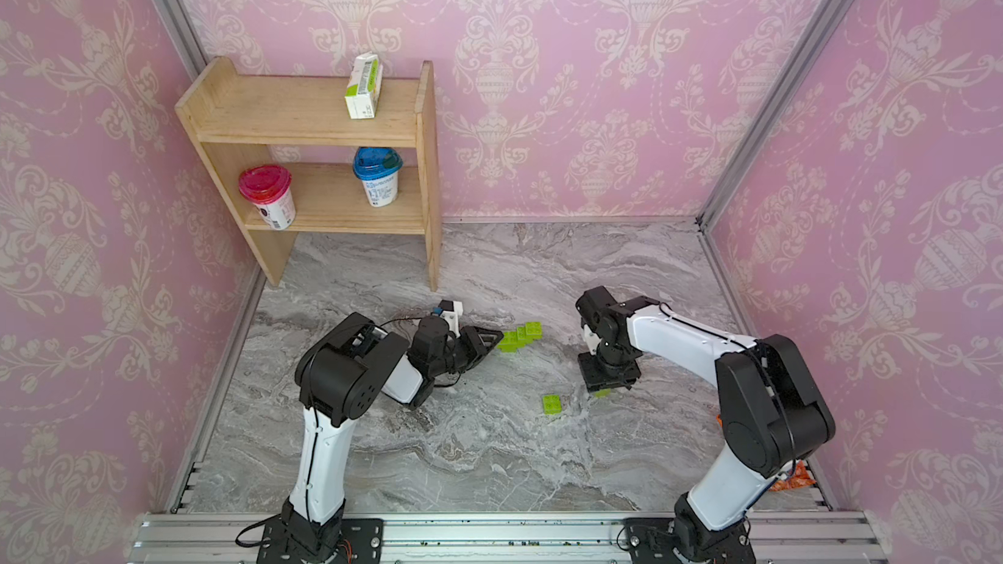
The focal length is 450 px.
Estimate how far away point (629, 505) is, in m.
0.793
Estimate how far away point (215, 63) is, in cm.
81.5
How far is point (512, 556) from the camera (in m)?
0.746
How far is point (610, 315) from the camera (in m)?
0.710
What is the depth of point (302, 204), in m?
0.978
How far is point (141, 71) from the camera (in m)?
0.778
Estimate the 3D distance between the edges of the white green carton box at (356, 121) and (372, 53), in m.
0.151
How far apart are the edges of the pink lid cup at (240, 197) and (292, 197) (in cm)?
9.0
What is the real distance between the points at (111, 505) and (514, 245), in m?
0.929
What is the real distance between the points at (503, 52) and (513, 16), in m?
0.070
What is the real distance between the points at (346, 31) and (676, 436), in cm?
100.6
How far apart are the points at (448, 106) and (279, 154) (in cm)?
43.6
